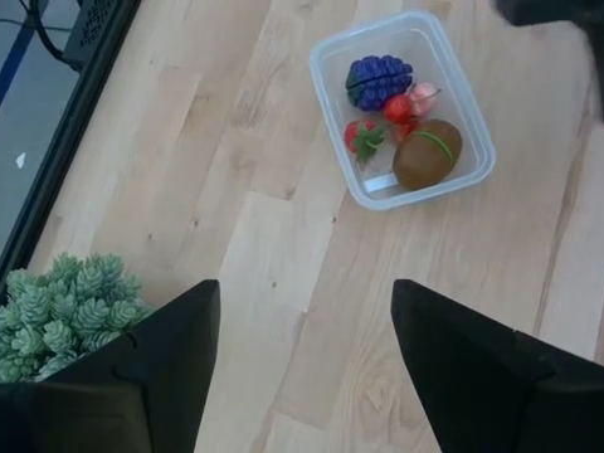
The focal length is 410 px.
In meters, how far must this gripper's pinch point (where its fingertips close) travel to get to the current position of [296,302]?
0.28

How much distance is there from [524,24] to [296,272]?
0.832 feet

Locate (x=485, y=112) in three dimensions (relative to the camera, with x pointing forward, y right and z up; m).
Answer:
(0.405, 0.175, 0.110)

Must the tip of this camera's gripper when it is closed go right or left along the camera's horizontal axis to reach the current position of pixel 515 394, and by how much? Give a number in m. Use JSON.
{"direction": "right", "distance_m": 0.030}

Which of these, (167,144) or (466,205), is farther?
(167,144)

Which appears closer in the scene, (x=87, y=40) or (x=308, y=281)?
(x=308, y=281)

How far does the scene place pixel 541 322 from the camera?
359mm

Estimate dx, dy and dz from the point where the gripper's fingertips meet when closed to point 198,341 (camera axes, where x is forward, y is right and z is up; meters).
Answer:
(-0.027, -0.024, -0.004)

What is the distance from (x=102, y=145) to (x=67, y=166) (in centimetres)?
4.6

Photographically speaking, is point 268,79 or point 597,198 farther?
point 268,79

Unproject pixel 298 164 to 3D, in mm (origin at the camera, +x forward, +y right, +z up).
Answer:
(412, -4, 63)

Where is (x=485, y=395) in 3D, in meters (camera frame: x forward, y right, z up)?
(0.070, 0.030, -0.028)

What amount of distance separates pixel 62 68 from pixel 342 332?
5.327 ft

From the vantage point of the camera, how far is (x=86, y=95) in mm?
437

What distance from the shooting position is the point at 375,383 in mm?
360

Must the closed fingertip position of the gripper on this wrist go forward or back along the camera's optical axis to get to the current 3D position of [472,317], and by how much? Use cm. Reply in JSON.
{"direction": "back", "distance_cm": 2.7}

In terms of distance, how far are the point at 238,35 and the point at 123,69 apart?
139 mm

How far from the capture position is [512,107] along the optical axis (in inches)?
15.89

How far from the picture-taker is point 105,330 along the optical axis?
11.24 inches

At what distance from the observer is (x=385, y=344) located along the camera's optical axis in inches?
14.41

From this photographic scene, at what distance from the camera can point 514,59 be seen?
0.41 m

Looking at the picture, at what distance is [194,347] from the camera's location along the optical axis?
0.264 ft

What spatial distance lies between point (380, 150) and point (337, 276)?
129mm

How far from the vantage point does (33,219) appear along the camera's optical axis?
413 mm

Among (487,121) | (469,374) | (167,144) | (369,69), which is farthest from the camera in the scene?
(167,144)

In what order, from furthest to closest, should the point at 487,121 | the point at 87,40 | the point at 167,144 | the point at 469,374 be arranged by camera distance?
the point at 87,40
the point at 167,144
the point at 487,121
the point at 469,374

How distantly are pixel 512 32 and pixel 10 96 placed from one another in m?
1.74
